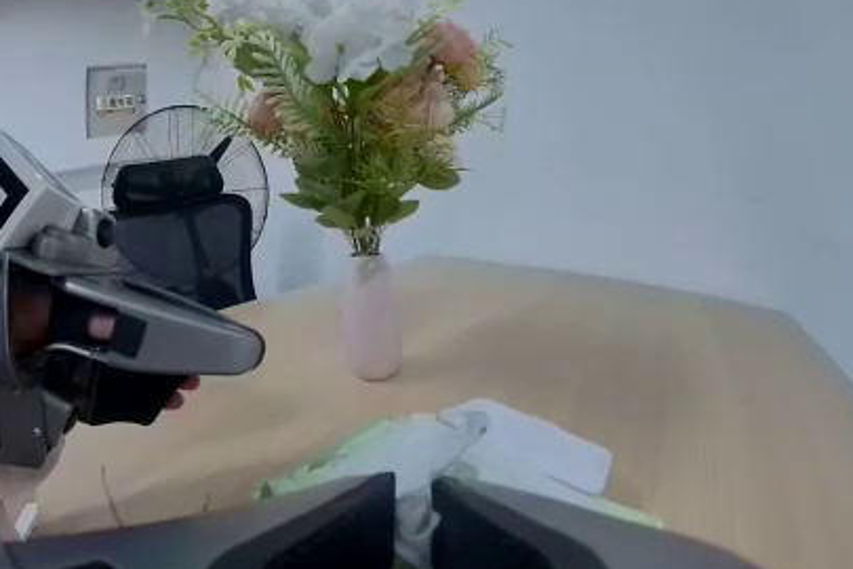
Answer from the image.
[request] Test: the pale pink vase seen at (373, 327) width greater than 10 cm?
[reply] No.
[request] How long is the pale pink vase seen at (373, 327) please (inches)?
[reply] Approximately 4.8 in.
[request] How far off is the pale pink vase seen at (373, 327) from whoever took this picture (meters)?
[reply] The camera is 0.294 m from the pale pink vase seen at (373, 327).
